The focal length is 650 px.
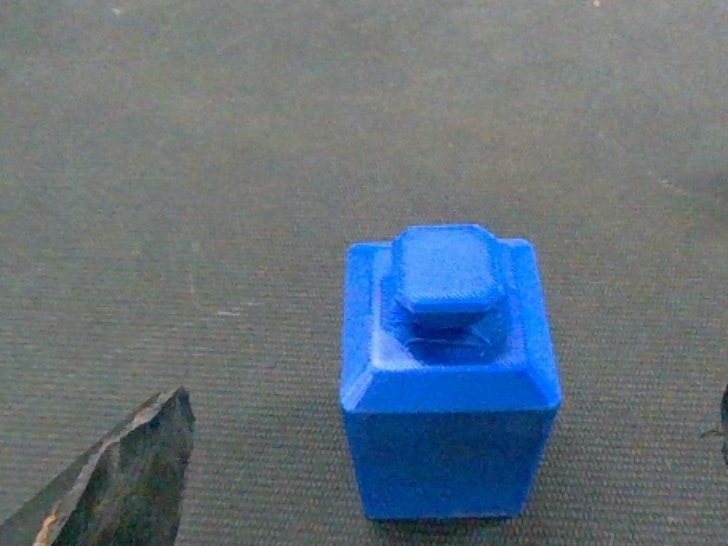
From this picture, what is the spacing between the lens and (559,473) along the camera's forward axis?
18.8 centimetres

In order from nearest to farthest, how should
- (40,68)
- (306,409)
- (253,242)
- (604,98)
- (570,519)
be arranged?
1. (570,519)
2. (306,409)
3. (253,242)
4. (604,98)
5. (40,68)

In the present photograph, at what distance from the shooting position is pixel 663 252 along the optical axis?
241 mm

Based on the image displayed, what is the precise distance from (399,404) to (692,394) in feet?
0.40

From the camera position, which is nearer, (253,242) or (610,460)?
(610,460)

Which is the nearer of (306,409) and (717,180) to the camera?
(306,409)

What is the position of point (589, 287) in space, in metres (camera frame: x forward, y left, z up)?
(0.232, -0.082, -0.005)

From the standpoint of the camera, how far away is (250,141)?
0.999 feet

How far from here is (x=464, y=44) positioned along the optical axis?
35.2cm

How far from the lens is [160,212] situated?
27.5 cm

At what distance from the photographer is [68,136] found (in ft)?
1.04

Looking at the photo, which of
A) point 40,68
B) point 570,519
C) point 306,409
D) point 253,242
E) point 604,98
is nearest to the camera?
point 570,519

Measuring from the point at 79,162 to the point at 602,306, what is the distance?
236 mm

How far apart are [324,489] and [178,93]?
0.746ft

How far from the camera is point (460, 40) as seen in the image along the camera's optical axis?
35.3 cm

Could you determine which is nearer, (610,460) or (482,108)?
(610,460)

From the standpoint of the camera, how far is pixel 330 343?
8.87 inches

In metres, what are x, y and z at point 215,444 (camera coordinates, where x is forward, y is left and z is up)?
(0.204, 0.046, -0.053)

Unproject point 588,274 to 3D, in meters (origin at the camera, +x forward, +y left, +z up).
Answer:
(0.236, -0.083, -0.001)

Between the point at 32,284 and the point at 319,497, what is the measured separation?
144 mm

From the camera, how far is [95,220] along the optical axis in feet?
0.90

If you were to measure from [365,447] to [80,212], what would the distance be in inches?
7.50

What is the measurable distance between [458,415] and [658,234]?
0.15 m
